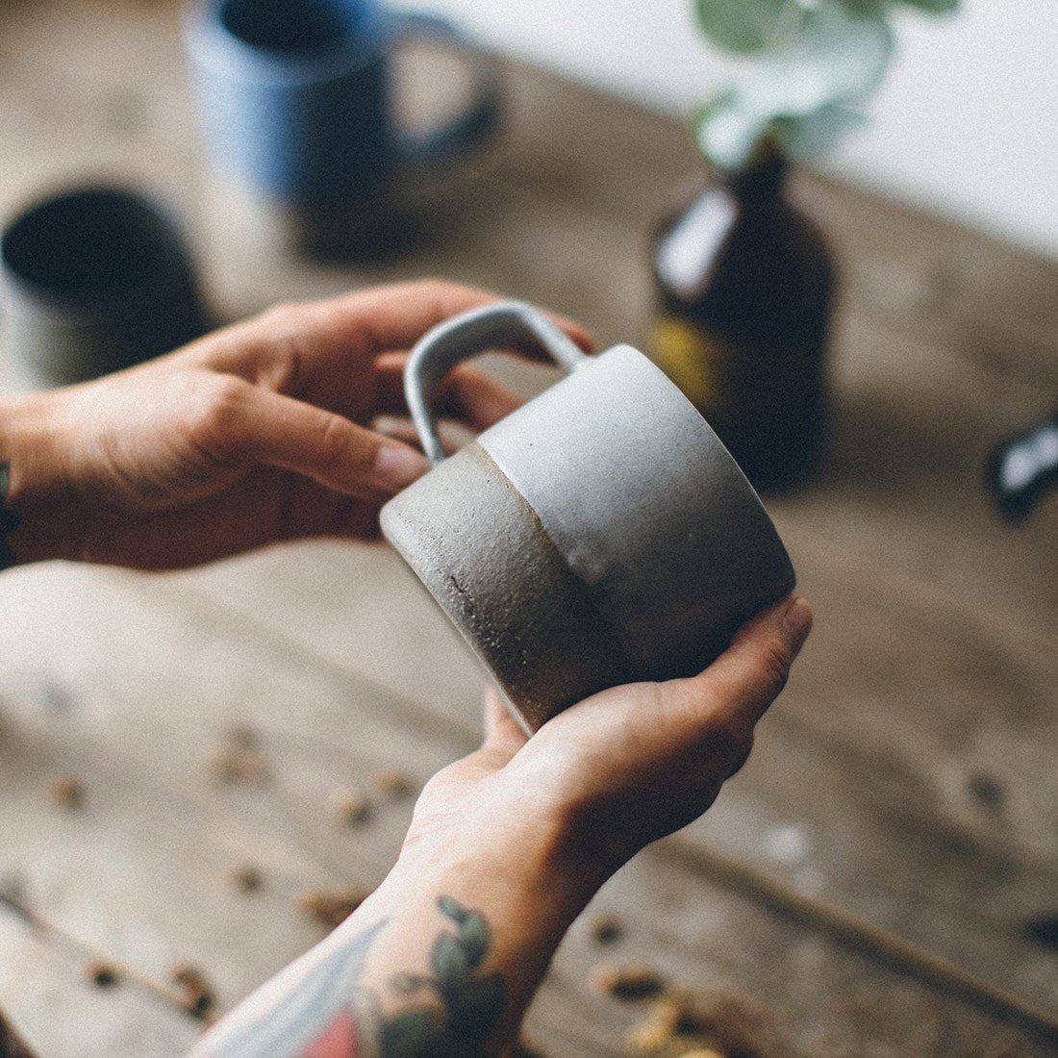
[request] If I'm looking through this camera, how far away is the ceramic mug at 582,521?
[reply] About 49.2 cm.
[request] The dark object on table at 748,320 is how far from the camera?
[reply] About 67.6 cm.
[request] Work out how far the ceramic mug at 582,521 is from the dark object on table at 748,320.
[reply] About 21.3 cm.
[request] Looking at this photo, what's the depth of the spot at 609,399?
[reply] About 50.2 cm.
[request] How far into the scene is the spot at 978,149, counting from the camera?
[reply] About 83.3 cm.
